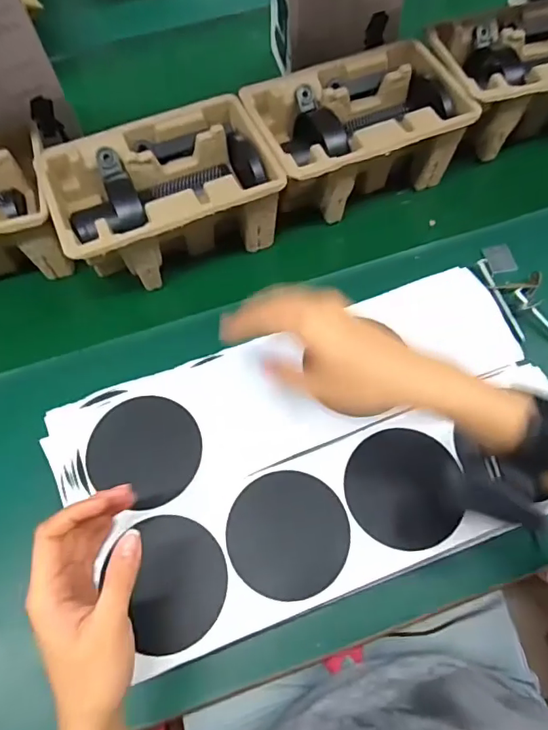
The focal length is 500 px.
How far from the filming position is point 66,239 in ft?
1.495

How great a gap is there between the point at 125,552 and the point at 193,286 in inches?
13.67

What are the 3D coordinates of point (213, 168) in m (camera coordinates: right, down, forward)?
(-0.066, -0.214, 0.541)

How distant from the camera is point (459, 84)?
535 millimetres

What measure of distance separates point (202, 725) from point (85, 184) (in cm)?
60.5

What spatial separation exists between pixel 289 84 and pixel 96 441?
43.1cm

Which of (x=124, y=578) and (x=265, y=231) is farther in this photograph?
(x=265, y=231)

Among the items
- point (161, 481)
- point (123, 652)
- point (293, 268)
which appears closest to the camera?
point (123, 652)

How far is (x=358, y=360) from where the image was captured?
1.040ft

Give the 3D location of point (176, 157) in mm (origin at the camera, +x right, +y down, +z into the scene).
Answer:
(-106, -225, 540)

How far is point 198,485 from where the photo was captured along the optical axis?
403 mm

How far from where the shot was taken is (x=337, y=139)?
52.5 cm

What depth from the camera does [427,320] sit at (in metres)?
0.471

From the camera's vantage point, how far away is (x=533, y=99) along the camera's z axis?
1.833 feet

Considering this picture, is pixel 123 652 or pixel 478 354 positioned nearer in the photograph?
pixel 123 652

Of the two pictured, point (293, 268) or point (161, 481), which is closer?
point (161, 481)

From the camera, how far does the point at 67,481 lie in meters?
0.413

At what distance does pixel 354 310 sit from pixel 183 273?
0.218 metres

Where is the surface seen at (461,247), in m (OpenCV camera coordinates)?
(0.213, -0.134, 0.565)

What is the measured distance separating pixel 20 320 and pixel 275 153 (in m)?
0.386

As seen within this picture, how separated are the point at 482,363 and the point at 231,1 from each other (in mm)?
683

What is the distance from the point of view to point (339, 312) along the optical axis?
0.327m

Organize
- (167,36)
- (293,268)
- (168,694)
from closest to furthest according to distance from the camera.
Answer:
(168,694), (293,268), (167,36)
